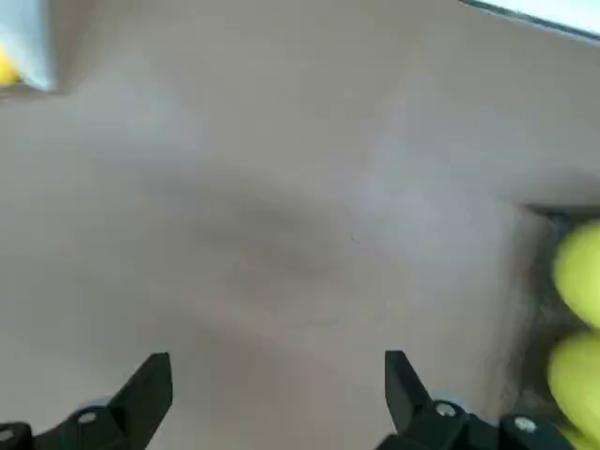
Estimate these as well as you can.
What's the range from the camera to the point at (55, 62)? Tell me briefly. Close to 49.4 centimetres.
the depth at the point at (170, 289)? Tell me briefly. Depth: 48.2 centimetres.
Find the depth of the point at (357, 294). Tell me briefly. Around 44.7 centimetres.
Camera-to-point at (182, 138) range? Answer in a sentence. The depth is 47.2 centimetres.
